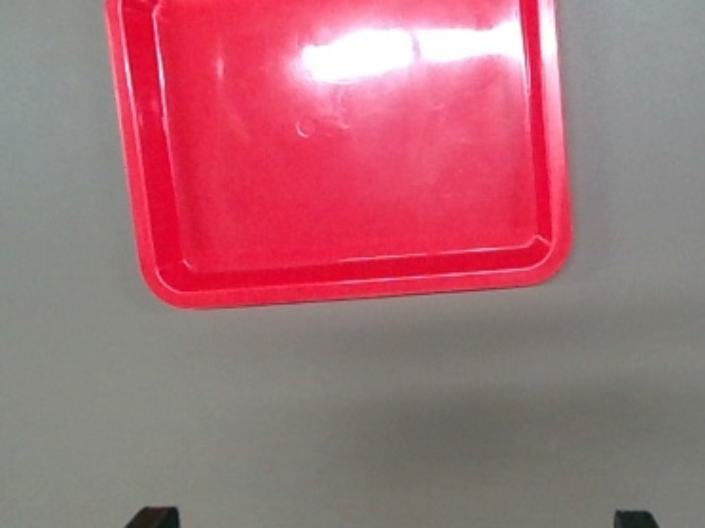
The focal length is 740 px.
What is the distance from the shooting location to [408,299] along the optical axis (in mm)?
585

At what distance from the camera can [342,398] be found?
610mm

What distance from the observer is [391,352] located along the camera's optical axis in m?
0.595

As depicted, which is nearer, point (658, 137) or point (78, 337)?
point (658, 137)

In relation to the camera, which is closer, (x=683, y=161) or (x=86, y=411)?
(x=683, y=161)

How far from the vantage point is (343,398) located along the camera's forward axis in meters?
0.610

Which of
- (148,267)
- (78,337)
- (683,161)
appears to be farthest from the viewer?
(78,337)

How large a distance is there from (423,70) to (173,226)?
0.234 meters

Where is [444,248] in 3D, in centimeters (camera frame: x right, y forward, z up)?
(7.3, 57.3, 1.2)

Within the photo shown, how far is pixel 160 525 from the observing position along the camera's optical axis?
14.7 centimetres

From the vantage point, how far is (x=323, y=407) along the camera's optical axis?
24.18 inches

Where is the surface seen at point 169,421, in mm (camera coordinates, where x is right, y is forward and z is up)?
(-152, 643, -132)

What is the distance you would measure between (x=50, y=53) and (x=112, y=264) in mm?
175

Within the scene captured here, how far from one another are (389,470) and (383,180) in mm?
239

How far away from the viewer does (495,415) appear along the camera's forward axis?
58.6 cm

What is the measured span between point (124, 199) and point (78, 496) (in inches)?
10.41

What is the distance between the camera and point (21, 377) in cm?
66.4

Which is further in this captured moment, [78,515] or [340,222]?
[78,515]

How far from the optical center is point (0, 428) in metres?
0.676

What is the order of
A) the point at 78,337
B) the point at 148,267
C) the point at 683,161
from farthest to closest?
the point at 78,337 → the point at 148,267 → the point at 683,161

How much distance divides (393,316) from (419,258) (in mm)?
53

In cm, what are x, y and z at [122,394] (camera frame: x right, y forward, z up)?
(-19.1, 64.8, -11.0)

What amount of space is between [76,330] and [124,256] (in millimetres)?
78
